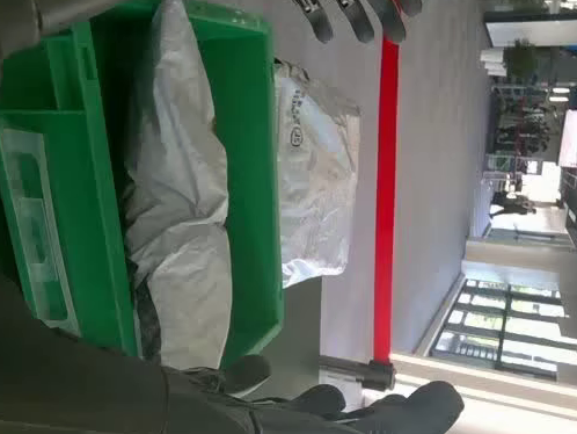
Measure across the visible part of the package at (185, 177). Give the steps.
Real span ≈ 7.4 cm
Opposite edges: (132, 180), (226, 176)
Span in pixels = √((226 − 132)² + (180 − 176)²) = 94 px
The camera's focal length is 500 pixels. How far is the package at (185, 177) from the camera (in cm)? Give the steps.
Distance = focal length × real span / span in pixels = 500 × 7.4 / 94 = 39.4 cm
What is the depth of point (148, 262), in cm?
38.4
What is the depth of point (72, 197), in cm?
36.6
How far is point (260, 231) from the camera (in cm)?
58.3
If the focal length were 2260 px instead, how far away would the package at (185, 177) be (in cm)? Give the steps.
Distance = focal length × real span / span in pixels = 2260 × 7.4 / 94 = 177.9 cm
